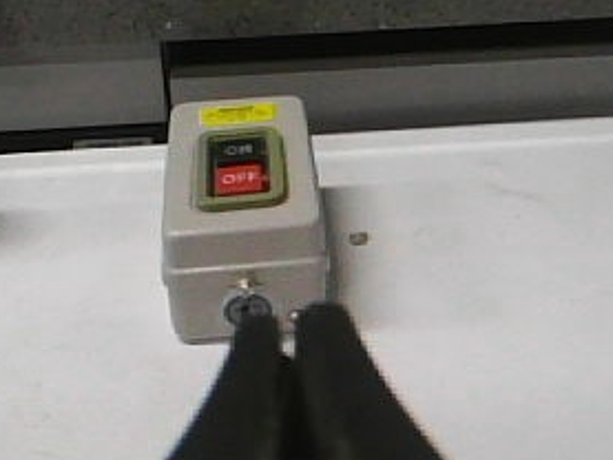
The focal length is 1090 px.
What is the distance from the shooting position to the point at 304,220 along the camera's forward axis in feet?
1.250

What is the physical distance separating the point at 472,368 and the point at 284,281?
0.072 m

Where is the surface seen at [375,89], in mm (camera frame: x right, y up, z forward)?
(34, 68, 528)

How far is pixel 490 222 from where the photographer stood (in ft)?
1.524

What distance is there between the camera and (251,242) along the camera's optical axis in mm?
381

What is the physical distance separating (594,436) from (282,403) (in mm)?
287

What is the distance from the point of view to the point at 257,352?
0.102 meters

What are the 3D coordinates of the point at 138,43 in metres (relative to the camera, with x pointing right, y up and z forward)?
(-0.078, 0.086, 0.497)

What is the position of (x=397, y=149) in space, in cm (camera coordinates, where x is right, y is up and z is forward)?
(4.3, 3.8, 51.8)

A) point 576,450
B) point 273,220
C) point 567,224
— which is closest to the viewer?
point 576,450

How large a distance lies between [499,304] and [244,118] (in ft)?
0.406

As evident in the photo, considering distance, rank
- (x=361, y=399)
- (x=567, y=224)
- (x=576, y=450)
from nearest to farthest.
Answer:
(x=361, y=399), (x=576, y=450), (x=567, y=224)

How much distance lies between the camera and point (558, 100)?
1.756ft

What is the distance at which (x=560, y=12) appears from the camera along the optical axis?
49.4cm

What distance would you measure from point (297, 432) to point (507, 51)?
17.88 inches

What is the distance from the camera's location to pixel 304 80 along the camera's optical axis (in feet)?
1.715

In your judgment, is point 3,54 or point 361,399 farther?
point 3,54

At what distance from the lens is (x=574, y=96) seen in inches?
21.05

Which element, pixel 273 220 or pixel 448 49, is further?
pixel 448 49

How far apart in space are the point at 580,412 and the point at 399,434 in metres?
0.296

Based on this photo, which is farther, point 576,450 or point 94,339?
point 94,339

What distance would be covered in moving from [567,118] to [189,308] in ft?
0.782

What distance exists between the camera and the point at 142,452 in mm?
363
